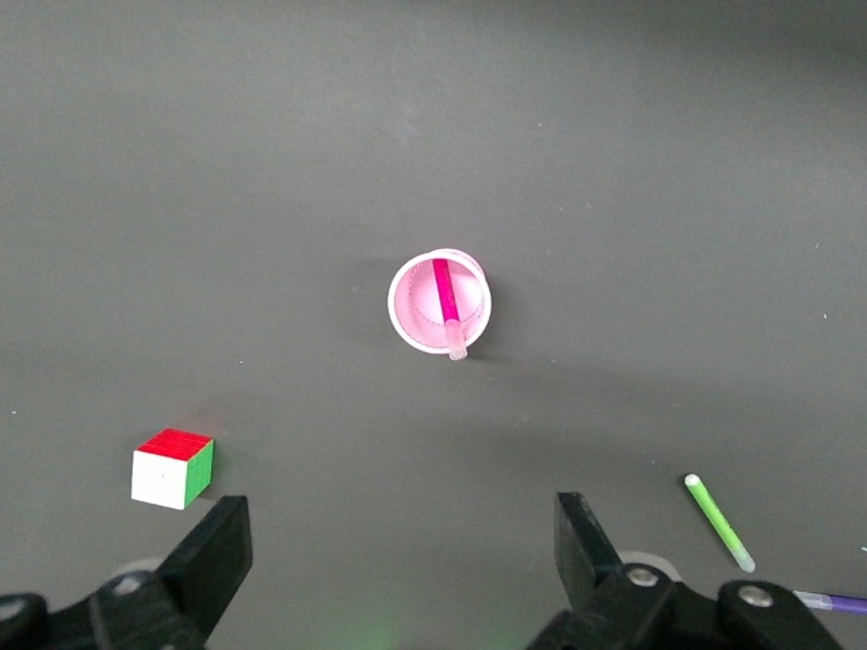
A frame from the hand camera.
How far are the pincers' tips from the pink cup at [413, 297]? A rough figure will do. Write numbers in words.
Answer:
three hundred eighty-four millimetres
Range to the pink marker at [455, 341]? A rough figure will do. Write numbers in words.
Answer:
four hundred sixty-two millimetres
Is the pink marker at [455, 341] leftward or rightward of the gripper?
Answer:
right
